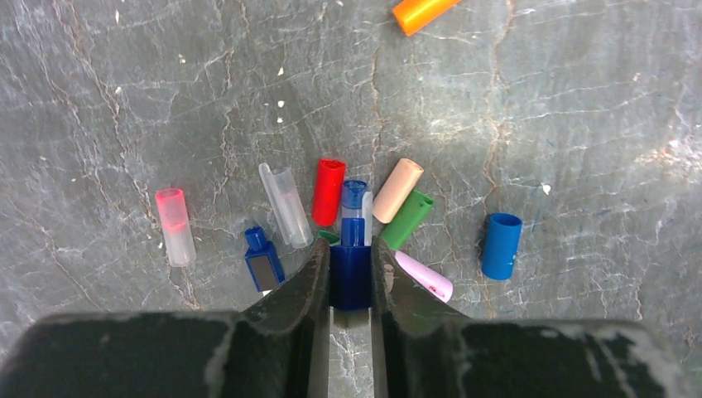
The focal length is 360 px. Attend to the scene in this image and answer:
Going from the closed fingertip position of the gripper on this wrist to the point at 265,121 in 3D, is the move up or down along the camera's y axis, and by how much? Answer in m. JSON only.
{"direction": "up", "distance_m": 0.054}

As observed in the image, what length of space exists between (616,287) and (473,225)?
93mm

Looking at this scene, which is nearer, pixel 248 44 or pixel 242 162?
pixel 248 44

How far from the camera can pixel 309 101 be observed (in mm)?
158

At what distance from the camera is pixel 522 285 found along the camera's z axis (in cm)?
19.7

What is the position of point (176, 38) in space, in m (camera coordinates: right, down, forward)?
(-0.075, -0.067, 0.148)

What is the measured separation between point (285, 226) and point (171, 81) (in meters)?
0.08

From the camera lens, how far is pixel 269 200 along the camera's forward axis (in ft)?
0.57

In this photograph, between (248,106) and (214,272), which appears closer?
(248,106)

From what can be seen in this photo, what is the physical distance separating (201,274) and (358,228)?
4.35 inches

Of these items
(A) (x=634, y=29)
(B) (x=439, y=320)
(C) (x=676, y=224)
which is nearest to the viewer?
(B) (x=439, y=320)

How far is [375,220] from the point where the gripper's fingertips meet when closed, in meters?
0.03

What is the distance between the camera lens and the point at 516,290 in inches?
7.80

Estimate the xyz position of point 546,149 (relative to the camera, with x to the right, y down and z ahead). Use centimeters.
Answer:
(8.8, -2.3, 16.5)

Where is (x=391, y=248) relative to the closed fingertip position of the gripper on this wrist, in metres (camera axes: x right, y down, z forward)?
(0.020, 0.005, 0.029)

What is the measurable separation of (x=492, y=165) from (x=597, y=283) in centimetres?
9.6

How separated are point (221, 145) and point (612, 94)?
0.578ft

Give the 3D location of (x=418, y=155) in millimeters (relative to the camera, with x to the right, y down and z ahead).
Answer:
(29, -21, 167)

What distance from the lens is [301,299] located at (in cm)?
8.6

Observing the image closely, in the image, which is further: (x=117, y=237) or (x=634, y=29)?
(x=117, y=237)

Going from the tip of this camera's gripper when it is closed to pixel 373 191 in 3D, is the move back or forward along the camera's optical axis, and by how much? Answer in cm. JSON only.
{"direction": "forward", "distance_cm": 2.6}

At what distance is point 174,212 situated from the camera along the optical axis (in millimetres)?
171

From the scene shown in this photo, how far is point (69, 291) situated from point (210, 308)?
81mm

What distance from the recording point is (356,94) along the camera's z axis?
0.16 meters

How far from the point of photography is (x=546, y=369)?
0.03m

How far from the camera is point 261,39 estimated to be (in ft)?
0.48

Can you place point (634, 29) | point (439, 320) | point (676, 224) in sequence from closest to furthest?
point (439, 320)
point (634, 29)
point (676, 224)
